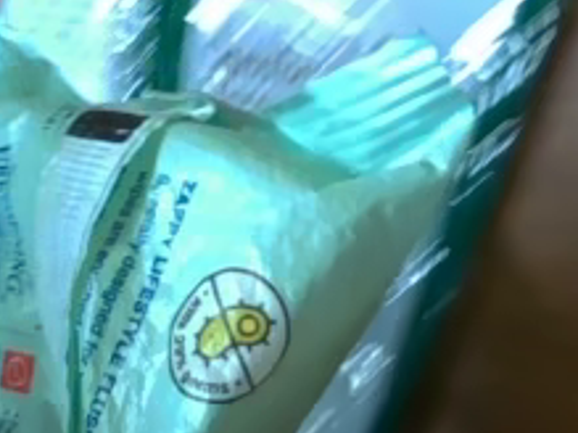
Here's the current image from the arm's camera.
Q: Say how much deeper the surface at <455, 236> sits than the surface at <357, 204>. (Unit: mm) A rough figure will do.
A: It's 74mm farther away.
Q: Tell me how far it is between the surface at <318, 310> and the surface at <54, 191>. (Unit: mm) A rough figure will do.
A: 35mm
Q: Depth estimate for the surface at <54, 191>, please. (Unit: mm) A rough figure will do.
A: Its depth is about 97mm.
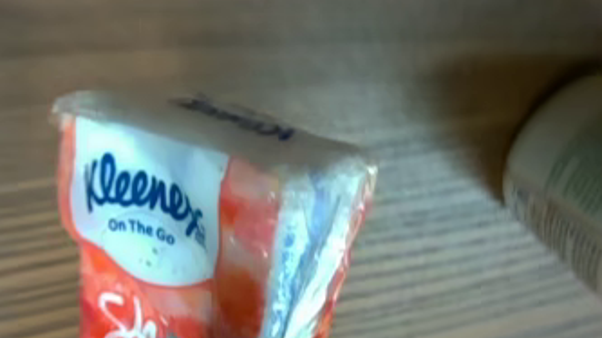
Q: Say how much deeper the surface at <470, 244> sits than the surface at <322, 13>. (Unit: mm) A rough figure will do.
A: It's 74mm farther away.
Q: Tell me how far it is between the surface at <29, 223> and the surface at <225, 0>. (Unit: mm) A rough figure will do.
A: 83mm
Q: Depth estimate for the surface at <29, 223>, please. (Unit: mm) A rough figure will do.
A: Its depth is about 160mm.
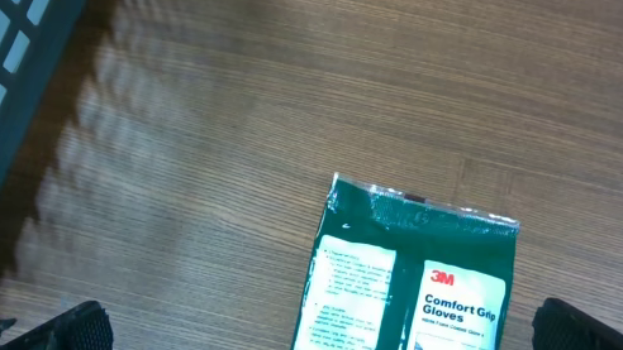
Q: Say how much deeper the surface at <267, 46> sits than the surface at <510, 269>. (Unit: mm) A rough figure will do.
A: It's 46mm farther away.
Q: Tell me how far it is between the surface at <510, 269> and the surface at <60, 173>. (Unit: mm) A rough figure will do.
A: 327mm
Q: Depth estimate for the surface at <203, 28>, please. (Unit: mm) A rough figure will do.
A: Its depth is about 330mm.
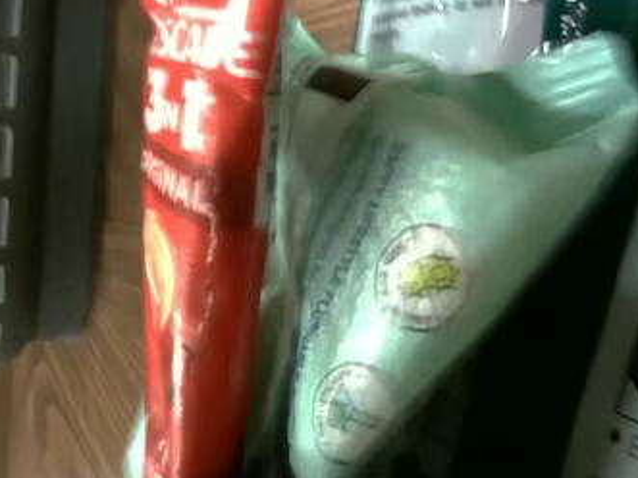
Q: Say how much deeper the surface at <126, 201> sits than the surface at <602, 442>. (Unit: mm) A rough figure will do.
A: It's 229mm farther away.
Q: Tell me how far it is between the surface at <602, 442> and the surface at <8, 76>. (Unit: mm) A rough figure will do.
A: 330mm
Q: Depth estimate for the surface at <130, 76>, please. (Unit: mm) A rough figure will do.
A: Its depth is about 309mm.
